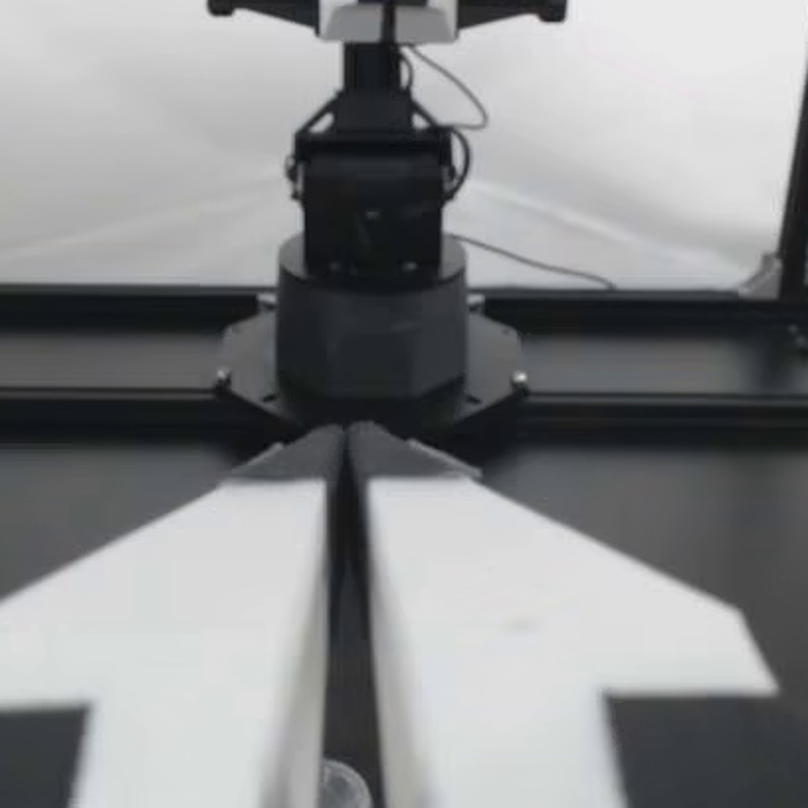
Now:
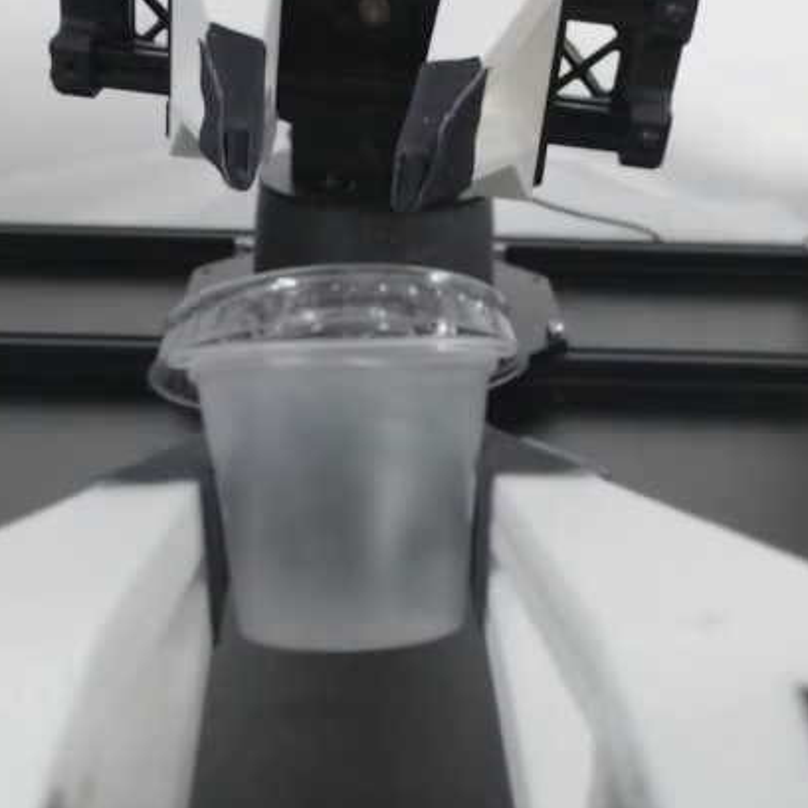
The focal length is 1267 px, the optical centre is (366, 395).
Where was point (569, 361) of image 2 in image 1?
[531, 404]
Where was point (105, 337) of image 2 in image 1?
[160, 391]
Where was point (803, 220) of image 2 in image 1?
[735, 266]
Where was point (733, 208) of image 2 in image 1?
[681, 254]
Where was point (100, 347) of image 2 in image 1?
[155, 400]
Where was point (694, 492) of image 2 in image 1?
[622, 513]
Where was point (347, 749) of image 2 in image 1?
[356, 714]
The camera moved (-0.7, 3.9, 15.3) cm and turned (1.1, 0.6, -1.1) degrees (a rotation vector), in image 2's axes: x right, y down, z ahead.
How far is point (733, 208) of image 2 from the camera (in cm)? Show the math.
In image 1: (681, 254)
Lens distortion: small
With the camera's turn undone = (681, 254) rotated by (-1.1, -0.6, 1.1) degrees = (669, 285)
Disparity in y = 285 - 208 = 77 px
Pixels from centre = 285 - 395 = -110 px
Depth = (focal length * move down - pixels from centre * move ahead) / disparity = (1267 * 3.9 - (-110) * 15.3) / 77 = (4941.3 - (-1683)) / 77 = 6624.3 / 77 = 86.0 cm
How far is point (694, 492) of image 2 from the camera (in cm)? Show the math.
In image 1: (622, 513)
Lens distortion: small
With the camera's turn undone = (622, 513) rotated by (-1.1, -0.6, 1.1) degrees = (606, 542)
Disparity in x = 606 - 694 = -88 px
Pixels from centre = 606 - 366 = 240 px
Depth = (focal length * move right - pixels from centre * move ahead) / disparity = (1267 * (-0.7) - 240 * 15.3) / (-88) = (-886.9 - 3672) / (-88) = -4558.9 / (-88) = 51.8 cm
